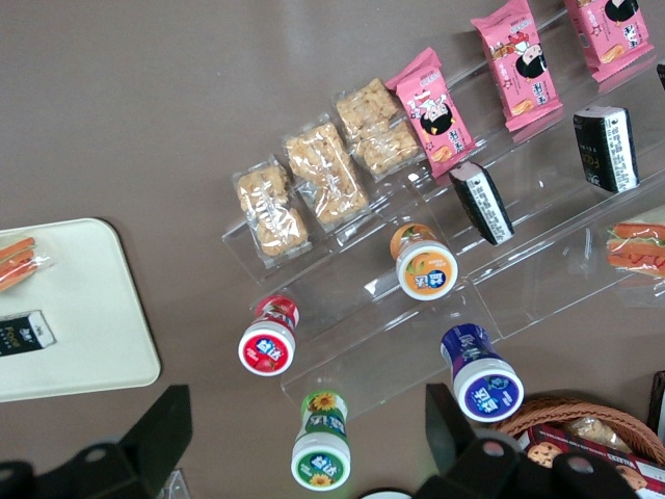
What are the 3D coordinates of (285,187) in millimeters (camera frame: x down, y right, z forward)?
(-75, -62, 480)

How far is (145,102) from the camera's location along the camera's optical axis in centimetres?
48.6

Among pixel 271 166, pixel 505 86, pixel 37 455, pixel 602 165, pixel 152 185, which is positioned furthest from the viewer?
pixel 37 455

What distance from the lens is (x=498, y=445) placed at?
95 mm

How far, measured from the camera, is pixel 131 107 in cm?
48.9

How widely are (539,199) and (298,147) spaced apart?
312mm

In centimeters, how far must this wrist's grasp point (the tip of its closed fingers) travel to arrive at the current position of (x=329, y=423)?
25.8

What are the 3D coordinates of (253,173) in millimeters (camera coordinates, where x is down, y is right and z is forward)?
(-93, -102, 485)

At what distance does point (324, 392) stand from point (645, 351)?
489 millimetres

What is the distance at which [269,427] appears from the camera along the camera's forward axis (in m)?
0.64

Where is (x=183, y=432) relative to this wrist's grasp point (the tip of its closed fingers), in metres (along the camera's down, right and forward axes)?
(0.008, -0.042, -0.021)

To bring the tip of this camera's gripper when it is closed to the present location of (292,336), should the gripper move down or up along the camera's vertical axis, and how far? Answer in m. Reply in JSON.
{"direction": "down", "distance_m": 0.035}

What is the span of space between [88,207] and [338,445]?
1.445ft

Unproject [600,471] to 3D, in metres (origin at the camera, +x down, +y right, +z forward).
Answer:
(0.048, 0.057, 0.086)

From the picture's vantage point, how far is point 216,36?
461mm

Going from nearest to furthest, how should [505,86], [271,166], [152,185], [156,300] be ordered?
[505,86]
[271,166]
[152,185]
[156,300]

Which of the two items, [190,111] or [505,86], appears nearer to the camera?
[505,86]

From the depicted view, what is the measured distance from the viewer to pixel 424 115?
0.42m

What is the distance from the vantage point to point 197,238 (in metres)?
0.54

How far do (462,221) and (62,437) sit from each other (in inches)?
28.25

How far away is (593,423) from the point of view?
57.2cm

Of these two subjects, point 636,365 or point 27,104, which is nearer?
point 27,104

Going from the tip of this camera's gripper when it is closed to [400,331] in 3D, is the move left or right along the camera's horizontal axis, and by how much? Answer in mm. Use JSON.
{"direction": "right", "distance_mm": 75}

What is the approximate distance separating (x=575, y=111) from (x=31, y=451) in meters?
0.93

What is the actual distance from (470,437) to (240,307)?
500 millimetres

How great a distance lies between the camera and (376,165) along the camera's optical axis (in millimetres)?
452

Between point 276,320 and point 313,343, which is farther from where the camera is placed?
point 313,343
